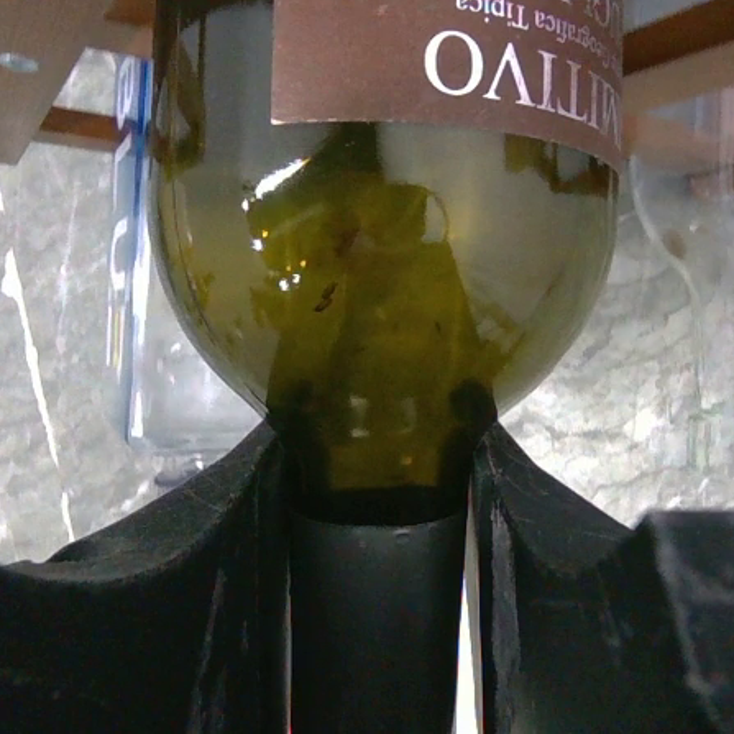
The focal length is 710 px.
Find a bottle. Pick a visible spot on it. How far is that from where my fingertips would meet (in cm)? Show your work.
Where the fingertips would meet: pixel (392, 426), depth ≈ 14.9 cm
Bottle: pixel (385, 133), depth ≈ 8.2 cm
Forward = object depth − fingertip depth = 8.2 − 14.9 = -6.7 cm
Right of the fingertips ≈ 0.2 cm
Down from the fingertips ≈ -4.2 cm
Distance = √(forward² + right² + down²) = √((-6.7)² + 0.2² + (-4.2)²) = 7.9 cm
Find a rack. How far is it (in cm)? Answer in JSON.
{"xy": [46, 4], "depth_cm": 11.5}
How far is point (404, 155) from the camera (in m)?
0.083
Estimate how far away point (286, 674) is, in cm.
11.5
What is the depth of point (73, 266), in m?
0.316
